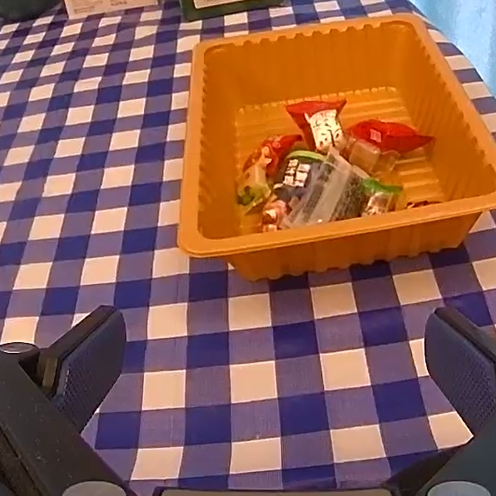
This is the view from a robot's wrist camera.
After spinning the image half a turn, is the orange plastic tray located at [385, 64] on the right-hand side?
A) yes B) no
B
Is the orange plastic tray located at [385, 64] closer to the image's right edge than to its left edge?
A) no B) yes
B
